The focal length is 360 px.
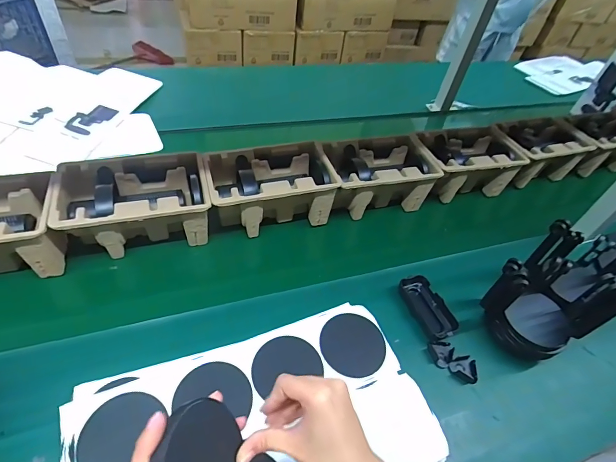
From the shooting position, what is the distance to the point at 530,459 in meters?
0.46

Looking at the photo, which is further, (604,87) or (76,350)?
(604,87)

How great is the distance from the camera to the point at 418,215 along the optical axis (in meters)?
0.81

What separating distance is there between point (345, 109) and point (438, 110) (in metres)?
0.35

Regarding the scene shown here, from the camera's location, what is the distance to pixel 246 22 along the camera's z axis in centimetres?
167.5

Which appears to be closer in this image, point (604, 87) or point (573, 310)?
point (573, 310)

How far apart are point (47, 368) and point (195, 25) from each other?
1593mm

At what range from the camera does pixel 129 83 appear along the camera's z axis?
97.5 centimetres

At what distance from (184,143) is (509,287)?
5.702ft

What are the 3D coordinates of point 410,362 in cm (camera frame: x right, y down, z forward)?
(14.7, 18.9, 51.7)

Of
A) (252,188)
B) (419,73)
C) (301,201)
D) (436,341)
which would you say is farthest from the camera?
(419,73)

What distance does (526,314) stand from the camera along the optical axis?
1.752ft

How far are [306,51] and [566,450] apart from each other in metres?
1.89

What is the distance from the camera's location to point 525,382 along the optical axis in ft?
1.72

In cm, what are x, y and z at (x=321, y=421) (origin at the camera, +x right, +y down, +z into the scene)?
(1.1, 15.5, 29.1)

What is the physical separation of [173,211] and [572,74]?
170.0cm

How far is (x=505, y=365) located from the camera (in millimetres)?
542

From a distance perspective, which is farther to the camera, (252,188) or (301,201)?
(301,201)

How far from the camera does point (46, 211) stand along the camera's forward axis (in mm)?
520

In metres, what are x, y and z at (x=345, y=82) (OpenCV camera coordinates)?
(0.136, -0.534, 1.294)

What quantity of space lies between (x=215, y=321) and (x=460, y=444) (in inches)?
17.50

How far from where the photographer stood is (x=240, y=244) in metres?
0.68

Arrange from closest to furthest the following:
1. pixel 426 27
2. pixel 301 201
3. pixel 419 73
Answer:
pixel 301 201, pixel 419 73, pixel 426 27
